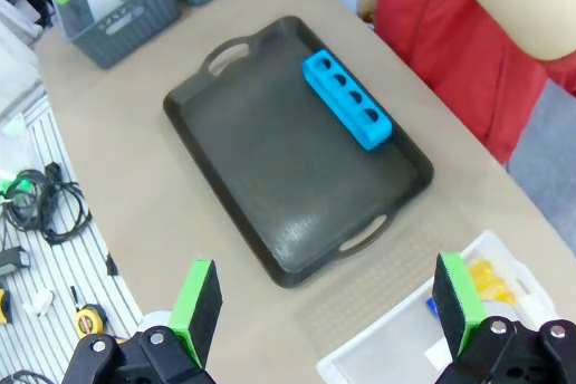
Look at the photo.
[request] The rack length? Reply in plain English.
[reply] Estimated 7.0 inches.
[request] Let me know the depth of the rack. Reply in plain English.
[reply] It's about 23.5 inches away.
